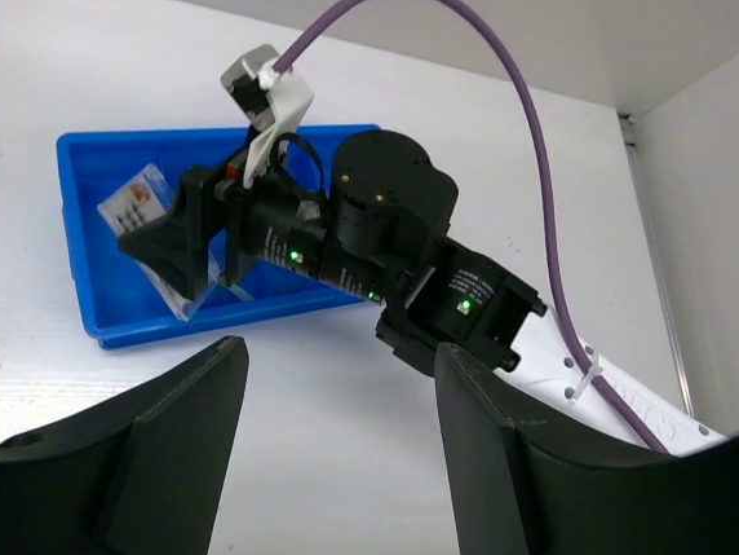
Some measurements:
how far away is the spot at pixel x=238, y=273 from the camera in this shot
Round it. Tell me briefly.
The spot at pixel x=238, y=273 sits 36 centimetres from the camera.
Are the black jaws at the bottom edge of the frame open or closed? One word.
Open
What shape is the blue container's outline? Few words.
Rectangle with rounded corners
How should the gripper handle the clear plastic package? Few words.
Grip gently, avoid crushing it
